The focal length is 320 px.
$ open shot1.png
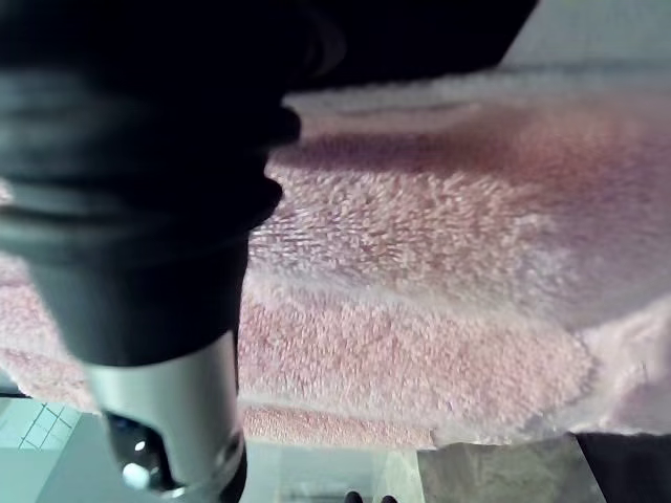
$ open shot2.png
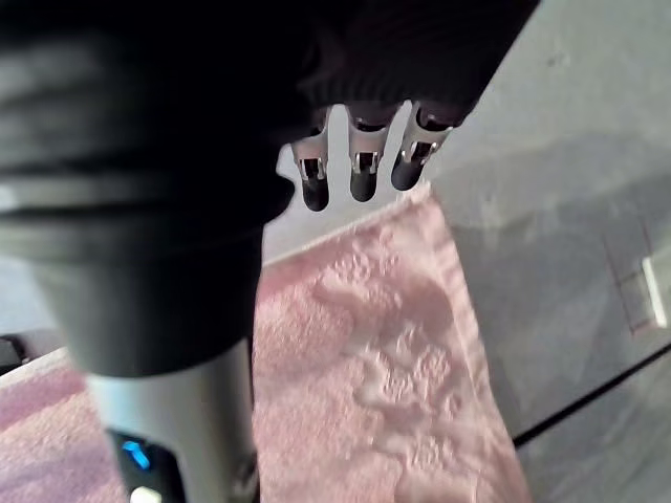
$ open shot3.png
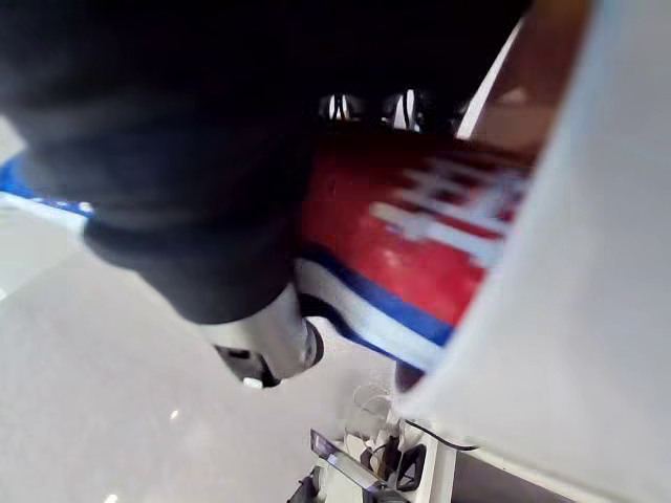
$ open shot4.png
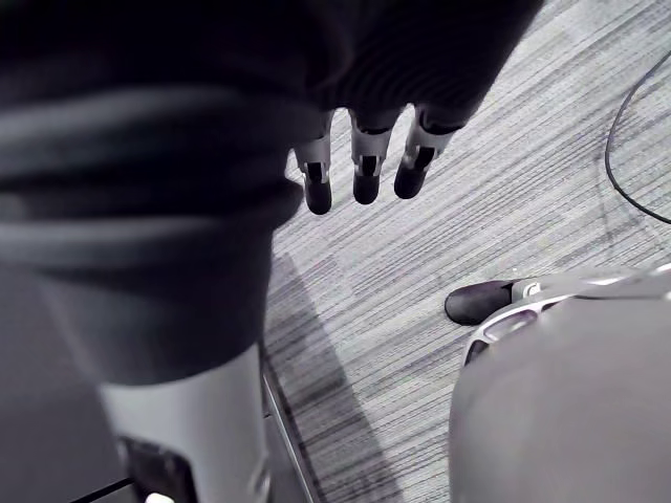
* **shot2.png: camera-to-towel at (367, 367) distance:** 289mm
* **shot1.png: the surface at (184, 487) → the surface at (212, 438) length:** 15mm
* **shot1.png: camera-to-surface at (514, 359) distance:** 146mm
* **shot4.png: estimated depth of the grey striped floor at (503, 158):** 571mm
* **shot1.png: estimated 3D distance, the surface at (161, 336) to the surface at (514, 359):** 147mm
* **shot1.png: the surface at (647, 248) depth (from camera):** 122mm
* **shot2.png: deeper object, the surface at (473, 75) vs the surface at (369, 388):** the surface at (369, 388)
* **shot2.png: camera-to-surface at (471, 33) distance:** 63mm
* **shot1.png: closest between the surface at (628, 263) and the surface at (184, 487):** the surface at (184, 487)
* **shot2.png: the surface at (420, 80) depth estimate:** 73mm
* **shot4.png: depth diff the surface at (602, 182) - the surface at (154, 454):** 439mm
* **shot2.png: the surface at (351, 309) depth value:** 288mm
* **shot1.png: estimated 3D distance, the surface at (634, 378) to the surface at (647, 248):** 83mm
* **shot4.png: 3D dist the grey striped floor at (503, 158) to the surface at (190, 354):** 647mm
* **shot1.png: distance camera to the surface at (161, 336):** 68mm
